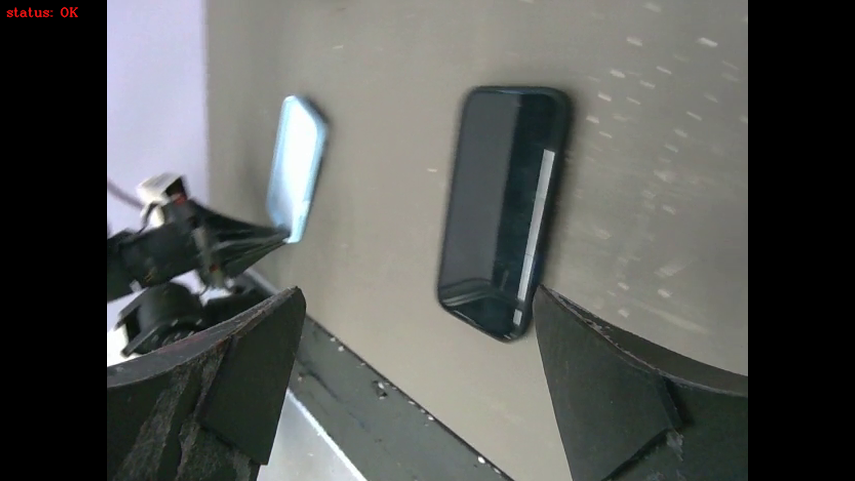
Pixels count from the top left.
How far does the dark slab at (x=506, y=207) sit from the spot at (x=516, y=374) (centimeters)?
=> 10.8
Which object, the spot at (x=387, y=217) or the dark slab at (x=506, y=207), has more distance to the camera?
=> spot at (x=387, y=217)
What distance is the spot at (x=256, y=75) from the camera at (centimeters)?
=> 50.7
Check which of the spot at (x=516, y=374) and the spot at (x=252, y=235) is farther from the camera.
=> spot at (x=252, y=235)
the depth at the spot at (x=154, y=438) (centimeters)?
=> 6.6
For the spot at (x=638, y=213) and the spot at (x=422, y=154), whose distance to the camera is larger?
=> spot at (x=422, y=154)
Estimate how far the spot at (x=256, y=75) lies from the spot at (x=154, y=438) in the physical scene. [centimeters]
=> 53.2
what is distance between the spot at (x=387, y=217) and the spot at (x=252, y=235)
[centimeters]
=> 19.2
